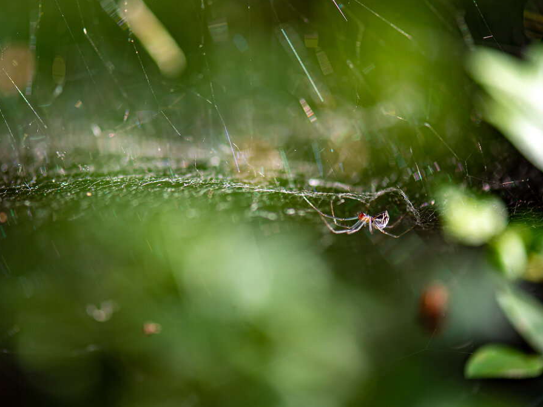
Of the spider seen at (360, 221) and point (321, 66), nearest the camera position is the spider seen at (360, 221).
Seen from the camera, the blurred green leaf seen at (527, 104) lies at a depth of 83 millimeters.
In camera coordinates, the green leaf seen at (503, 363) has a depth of 72 millimeters.
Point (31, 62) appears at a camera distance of 131 millimeters.
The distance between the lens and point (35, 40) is 131 millimeters.
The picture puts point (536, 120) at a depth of 81 millimeters.
